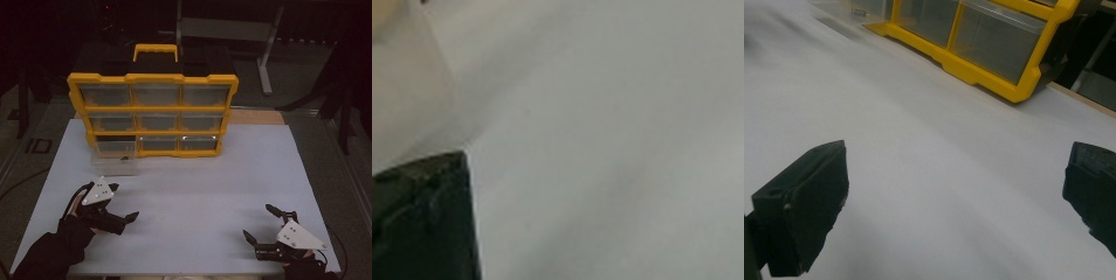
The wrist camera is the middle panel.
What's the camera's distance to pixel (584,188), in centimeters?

I'd say 20.1 cm.

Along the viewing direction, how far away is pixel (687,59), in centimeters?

Somewhere near 22.8 cm.

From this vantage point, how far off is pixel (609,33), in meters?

The depth is 0.243 m.

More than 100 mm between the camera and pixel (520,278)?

Yes.

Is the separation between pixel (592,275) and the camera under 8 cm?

No.

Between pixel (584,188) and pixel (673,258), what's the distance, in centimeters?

I'd say 3.8 cm.

